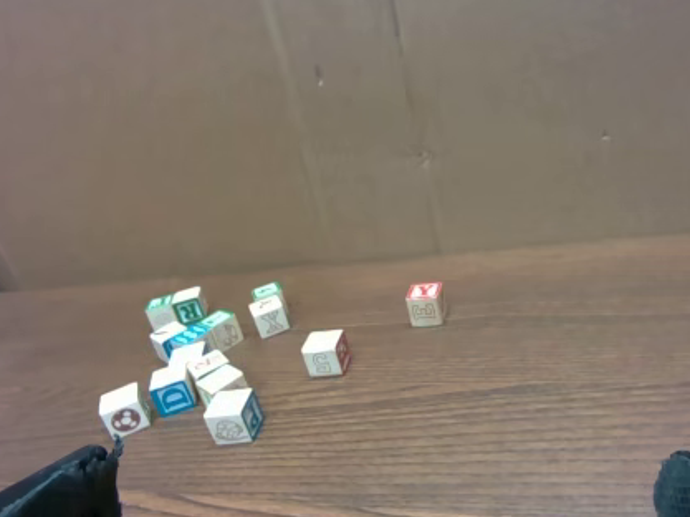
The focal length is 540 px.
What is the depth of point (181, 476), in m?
0.387
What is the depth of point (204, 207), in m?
0.728
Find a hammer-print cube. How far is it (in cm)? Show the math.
Pixel: (426, 299)
Opposite edges: (423, 283), (428, 326)
Size in the image = sqrt((428 - 423)^2 + (326 - 283)^2) = 43 px
Physical size: about 4.0 cm
Distance = focal length * physical size / size in the image = 540 * 4.0 / 43 = 50.2 cm
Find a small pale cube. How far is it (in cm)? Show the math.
Pixel: (234, 416)
Opposite edges: (206, 419), (262, 413)
Size in the image = sqrt((262 - 206)^2 + (419 - 413)^2) = 56 px
Physical size: about 4.1 cm
Distance = focal length * physical size / size in the image = 540 * 4.1 / 56 = 39.5 cm
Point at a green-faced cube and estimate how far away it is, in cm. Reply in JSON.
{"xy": [191, 305], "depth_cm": 61.3}
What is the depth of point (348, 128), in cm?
61.5
